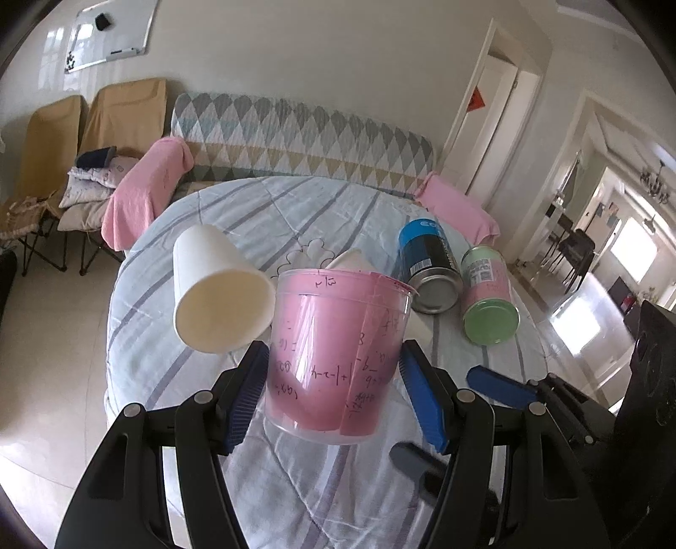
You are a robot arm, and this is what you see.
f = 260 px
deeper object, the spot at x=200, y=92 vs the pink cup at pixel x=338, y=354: the spot at x=200, y=92
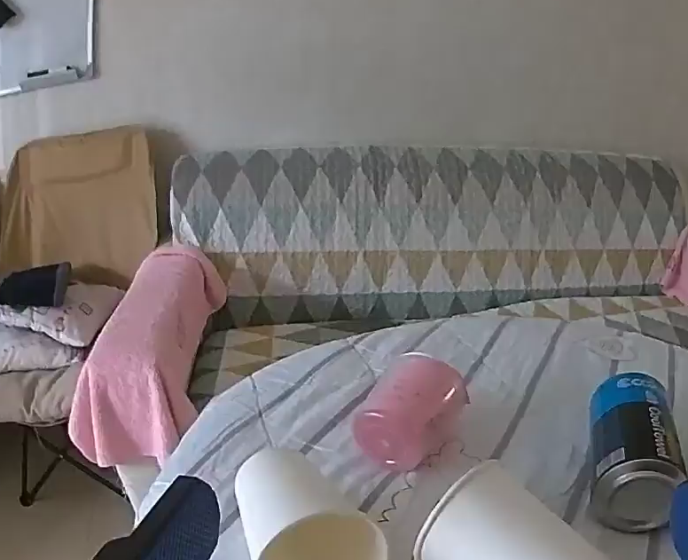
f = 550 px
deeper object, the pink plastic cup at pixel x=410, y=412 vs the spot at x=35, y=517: the spot at x=35, y=517
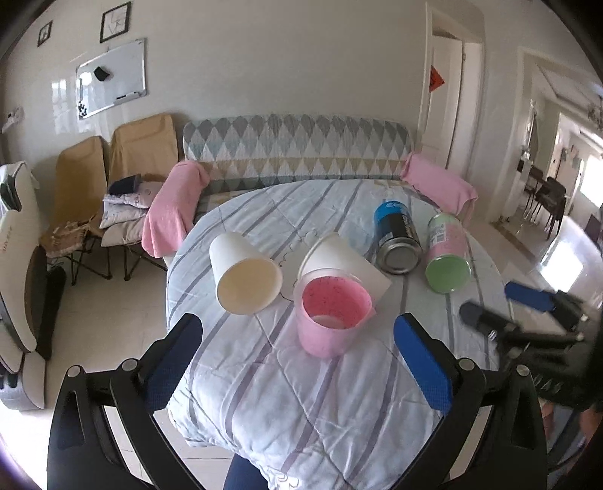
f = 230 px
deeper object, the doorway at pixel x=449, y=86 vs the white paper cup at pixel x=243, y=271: the doorway
